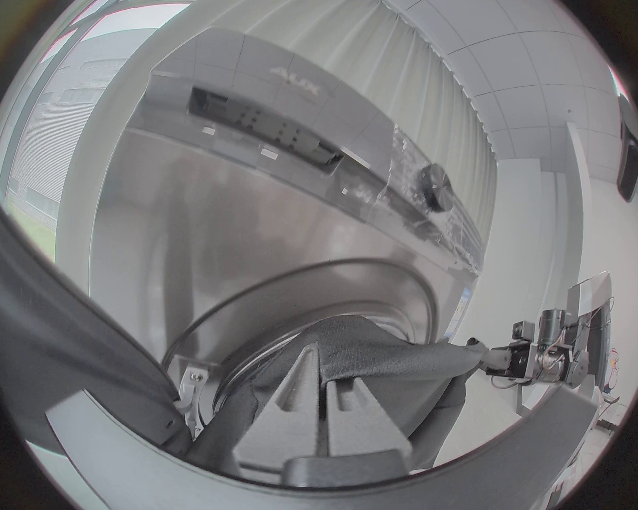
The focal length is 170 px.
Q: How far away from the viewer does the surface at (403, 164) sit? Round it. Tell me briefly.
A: The surface at (403, 164) is at a depth of 0.15 metres.
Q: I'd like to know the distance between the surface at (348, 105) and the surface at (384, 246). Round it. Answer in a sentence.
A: In the real scene, the surface at (348, 105) and the surface at (384, 246) are separated by 0.14 metres, point to point.
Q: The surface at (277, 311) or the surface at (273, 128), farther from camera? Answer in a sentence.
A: Comparing the surface at (277, 311) with the surface at (273, 128), the object at greater depth is the surface at (277, 311).
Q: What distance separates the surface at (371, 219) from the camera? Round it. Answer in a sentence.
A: The surface at (371, 219) appears at a camera distance of 0.15 metres.
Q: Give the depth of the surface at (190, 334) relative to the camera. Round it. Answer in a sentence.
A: Along the camera's viewing axis, the surface at (190, 334) is 0.11 metres out.
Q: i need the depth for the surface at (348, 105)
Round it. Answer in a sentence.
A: The camera sees the surface at (348, 105) at a depth of 0.12 metres.
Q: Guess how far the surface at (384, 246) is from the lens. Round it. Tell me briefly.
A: The depth of the surface at (384, 246) is 0.17 metres.
